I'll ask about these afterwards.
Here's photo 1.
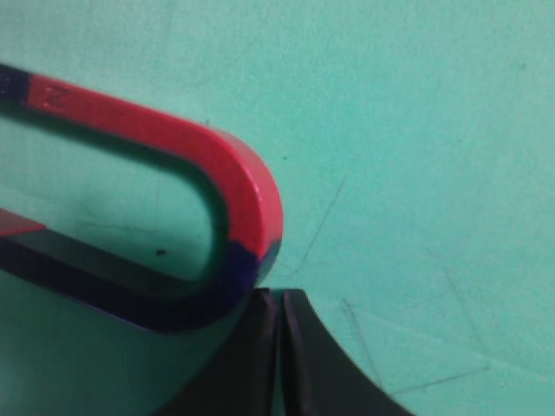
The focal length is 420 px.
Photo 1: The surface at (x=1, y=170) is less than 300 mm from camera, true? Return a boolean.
True

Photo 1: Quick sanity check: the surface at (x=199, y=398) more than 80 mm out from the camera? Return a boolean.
False

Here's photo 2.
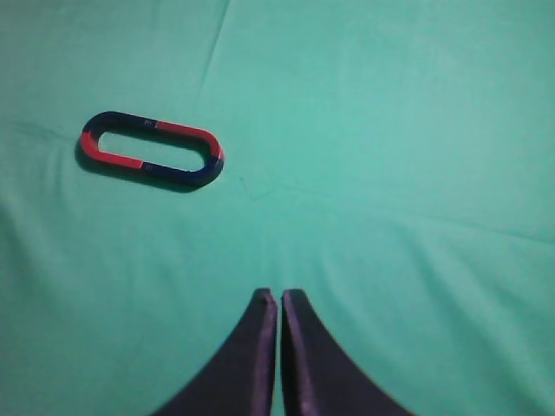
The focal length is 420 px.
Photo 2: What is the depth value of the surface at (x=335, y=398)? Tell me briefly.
The distance from the camera to the surface at (x=335, y=398) is 67 mm.

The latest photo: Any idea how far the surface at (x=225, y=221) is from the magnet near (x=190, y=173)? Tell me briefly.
The distance separating the surface at (x=225, y=221) and the magnet near (x=190, y=173) is roughly 65 mm.

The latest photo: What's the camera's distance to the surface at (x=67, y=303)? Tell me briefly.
The surface at (x=67, y=303) sits 433 mm from the camera.

